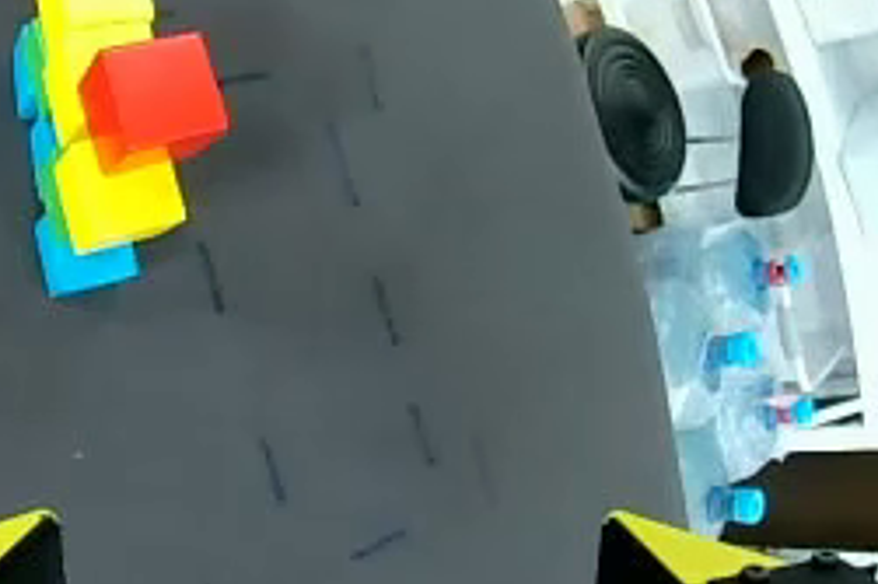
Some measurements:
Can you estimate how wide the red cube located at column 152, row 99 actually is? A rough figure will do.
37 millimetres wide.

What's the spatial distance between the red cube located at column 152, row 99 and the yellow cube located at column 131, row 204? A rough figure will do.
About 38 millimetres, straight-line.

